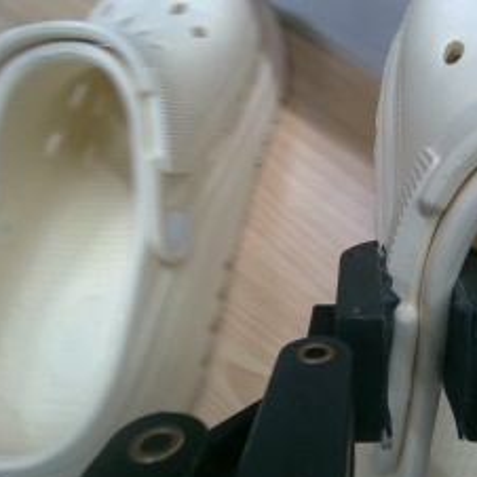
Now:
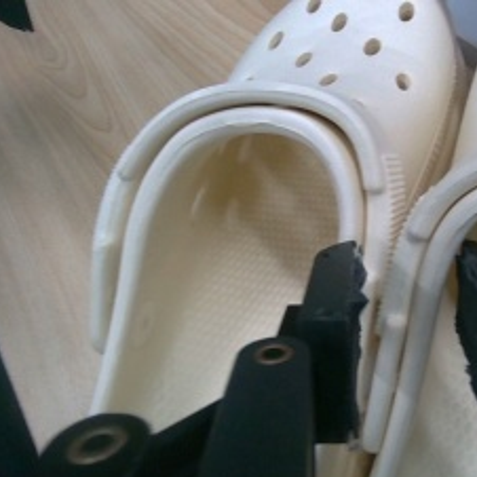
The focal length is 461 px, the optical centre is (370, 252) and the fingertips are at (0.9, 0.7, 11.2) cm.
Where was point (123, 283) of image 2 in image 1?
out of view
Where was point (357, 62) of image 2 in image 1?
[164, 19]
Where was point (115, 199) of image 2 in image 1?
out of view
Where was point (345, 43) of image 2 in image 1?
[156, 7]
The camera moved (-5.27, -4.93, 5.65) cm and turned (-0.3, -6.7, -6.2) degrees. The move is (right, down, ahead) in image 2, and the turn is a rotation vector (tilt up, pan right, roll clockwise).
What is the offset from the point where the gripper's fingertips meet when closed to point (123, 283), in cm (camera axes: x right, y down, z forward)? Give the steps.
Match in image 1: out of view, so can't triangulate
Depth ~ 13.6 cm
Right of the camera = (x - centre x) * depth / focal length = (123 - 370) * 13.6 / 461 = -7.3 cm
Down from the camera = (y - centre y) * depth / focal length = (283 - 252) * 13.6 / 461 = 0.9 cm
From the fingertips = (right, down, depth) - fingertips = (-7.3, 0.9, 13.6) - (0.9, 0.7, 11.2) = (-8.2, 0.2, 2.4) cm
Between the fingers? no
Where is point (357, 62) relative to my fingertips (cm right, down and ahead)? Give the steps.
Match in image 1: (164, 19)
Lens distortion: small
Corrected for the turn = (164, 19) rotated by (0.3, 6.7, 6.2) degrees = (250, 8)
Parallax in x = 250 - 357 = -107 px
Pixels from centre = 250 - 370 = -120 px
Depth = (focal length * move right - pixels from centre * move ahead) / parallax = (461 * (-5.27) - (-120) * 5.65) / (-107) = (-2429.47 - (-678)) / (-107) = -1751.47 / (-107) = 16.4 cm
Right of the camera = (x - centre x) * depth / focal length = (357 - 370) * 16.4 / 461 = -0.5 cm
Down from the camera = (y - centre y) * depth / focal length = (62 - 252) * 16.4 / 461 = -6.8 cm
From the fingertips = (right, down, depth) - fingertips = (-0.5, -6.8, 16.4) - (0.9, 0.7, 11.2) = (-1.4, -7.5, 5.2) cm
Between the fingers? no
